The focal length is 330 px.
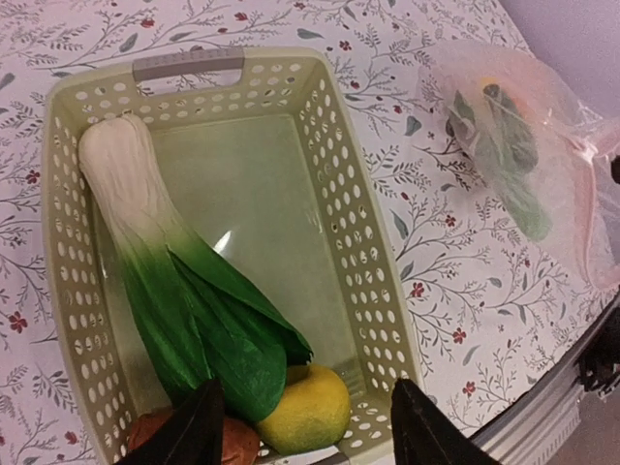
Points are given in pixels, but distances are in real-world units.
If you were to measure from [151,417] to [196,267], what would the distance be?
0.325 feet

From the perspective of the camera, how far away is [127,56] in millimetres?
270

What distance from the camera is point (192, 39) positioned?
295mm

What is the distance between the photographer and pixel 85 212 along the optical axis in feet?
0.695

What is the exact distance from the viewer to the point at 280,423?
17.6 centimetres

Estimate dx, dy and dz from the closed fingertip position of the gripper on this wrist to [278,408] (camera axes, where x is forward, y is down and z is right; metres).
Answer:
(0.086, 0.057, -0.018)

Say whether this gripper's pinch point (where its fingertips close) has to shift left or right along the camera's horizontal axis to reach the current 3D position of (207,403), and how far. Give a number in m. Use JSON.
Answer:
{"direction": "left", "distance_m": 0.027}

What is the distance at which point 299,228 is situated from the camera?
279 millimetres

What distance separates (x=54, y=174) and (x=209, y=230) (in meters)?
0.128

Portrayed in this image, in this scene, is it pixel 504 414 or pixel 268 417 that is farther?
pixel 504 414

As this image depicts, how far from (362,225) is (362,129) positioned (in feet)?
0.464

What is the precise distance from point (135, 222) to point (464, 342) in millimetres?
323

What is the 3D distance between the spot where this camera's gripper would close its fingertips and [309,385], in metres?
0.110

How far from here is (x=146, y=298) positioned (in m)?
0.182

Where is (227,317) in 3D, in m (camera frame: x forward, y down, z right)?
(0.185, 0.052, -0.047)

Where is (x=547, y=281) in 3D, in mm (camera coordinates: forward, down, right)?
(369, 73, 332)

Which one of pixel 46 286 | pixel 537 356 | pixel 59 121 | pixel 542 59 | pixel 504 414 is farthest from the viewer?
pixel 542 59

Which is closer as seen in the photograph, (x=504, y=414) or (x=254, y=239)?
(x=254, y=239)

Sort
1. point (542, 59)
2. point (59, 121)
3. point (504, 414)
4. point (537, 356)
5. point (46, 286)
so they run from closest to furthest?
point (59, 121), point (46, 286), point (504, 414), point (537, 356), point (542, 59)

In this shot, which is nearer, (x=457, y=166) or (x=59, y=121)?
(x=59, y=121)

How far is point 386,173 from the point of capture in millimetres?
322

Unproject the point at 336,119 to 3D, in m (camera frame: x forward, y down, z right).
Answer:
(0.231, -0.079, 0.021)

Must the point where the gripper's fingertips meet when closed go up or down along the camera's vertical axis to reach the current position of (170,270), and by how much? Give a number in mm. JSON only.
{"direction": "up", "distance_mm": 27}

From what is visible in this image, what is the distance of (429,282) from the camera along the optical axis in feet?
1.012

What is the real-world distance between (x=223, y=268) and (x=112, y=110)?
15.1cm

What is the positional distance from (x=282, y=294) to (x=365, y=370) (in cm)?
9.5

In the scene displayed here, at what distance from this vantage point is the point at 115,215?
19.6 cm
